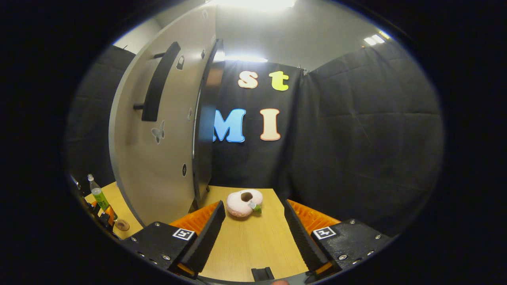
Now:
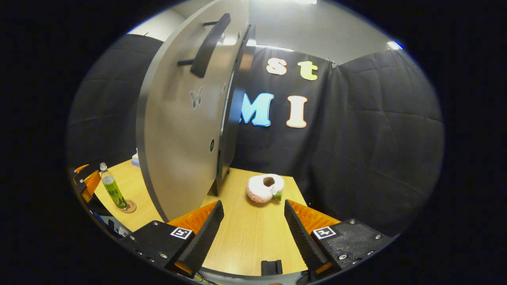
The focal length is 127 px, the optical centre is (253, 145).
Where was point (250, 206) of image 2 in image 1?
[233, 221]
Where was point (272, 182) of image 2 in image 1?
[250, 197]
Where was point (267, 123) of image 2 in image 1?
[242, 139]
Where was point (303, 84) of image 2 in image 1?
[274, 95]
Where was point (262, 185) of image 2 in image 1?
[240, 201]
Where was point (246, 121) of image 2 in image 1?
[221, 138]
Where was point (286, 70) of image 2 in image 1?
[257, 83]
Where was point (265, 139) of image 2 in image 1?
[240, 155]
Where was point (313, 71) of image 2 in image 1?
[284, 81]
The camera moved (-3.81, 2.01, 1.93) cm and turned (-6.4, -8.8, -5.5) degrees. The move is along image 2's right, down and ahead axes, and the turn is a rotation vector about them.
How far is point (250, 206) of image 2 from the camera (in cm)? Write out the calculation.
Match in image 1: (233, 221)
Lens distortion: too large to triangulate
Estimated depth ≈ 47.7 cm
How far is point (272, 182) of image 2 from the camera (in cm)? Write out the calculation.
Match in image 1: (250, 197)
Lens distortion: too large to triangulate
Estimated depth ≈ 55.8 cm
